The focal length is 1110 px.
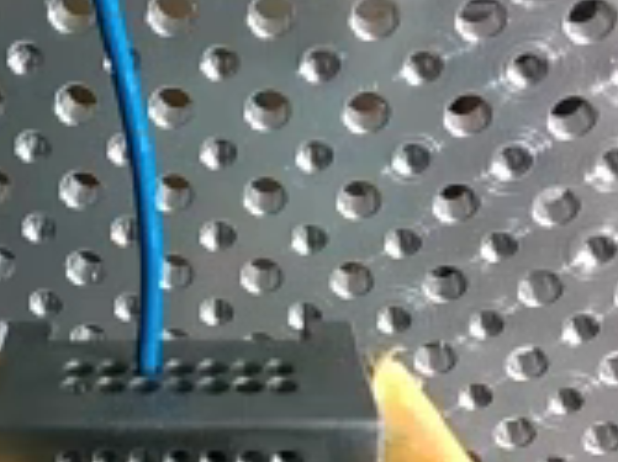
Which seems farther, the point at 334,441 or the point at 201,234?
the point at 201,234

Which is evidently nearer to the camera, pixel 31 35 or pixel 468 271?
pixel 31 35

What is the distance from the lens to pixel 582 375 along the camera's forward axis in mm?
264

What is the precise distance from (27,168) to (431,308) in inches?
3.74

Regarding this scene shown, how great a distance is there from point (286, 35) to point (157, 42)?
26 millimetres

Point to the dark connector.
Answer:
(179,415)

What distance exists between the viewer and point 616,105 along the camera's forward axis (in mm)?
232

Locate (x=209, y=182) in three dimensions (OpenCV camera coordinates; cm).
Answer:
(-2.1, -1.0, 23.9)

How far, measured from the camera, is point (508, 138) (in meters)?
0.235

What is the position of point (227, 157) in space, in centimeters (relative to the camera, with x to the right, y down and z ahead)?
(-1.7, -1.6, 23.9)

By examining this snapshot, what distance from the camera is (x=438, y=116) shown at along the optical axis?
23.2 cm

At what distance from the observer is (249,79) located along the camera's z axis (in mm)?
228

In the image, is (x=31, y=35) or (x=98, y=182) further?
(x=98, y=182)

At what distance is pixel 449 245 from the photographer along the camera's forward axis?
24.7 centimetres

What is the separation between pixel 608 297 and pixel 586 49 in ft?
0.190

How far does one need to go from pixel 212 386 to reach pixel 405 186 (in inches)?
5.07

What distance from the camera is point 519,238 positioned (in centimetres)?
24.7

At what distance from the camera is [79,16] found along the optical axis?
0.224 m
